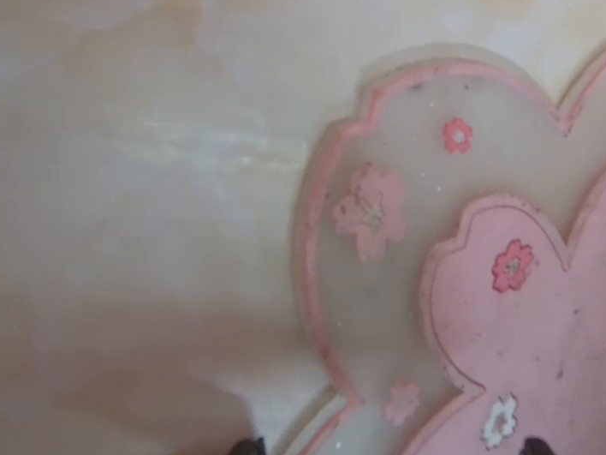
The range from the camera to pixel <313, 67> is 93 mm.
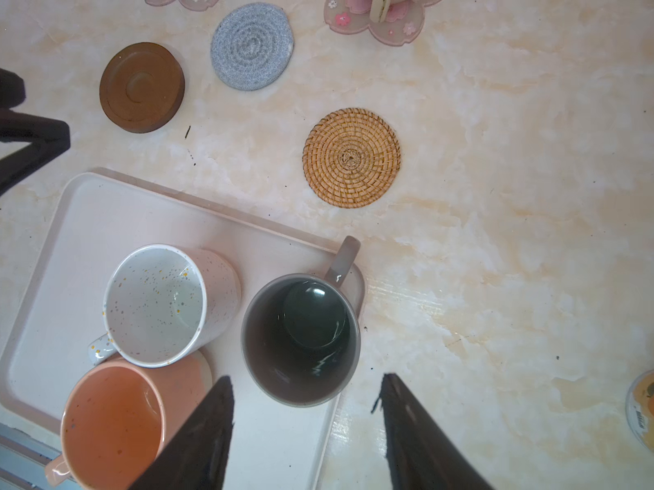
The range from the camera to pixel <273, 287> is 191 mm.
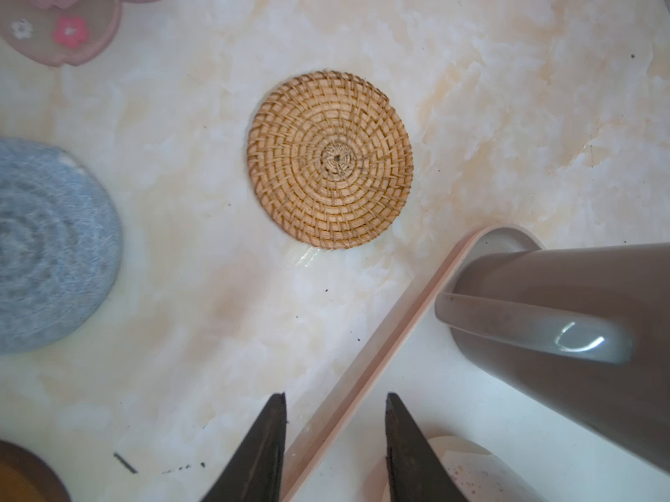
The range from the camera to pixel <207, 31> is 173 mm.
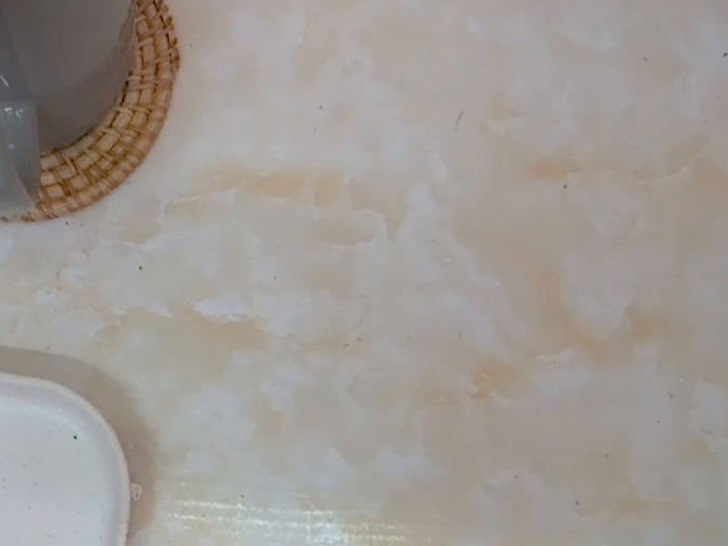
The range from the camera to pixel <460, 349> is 261 mm.
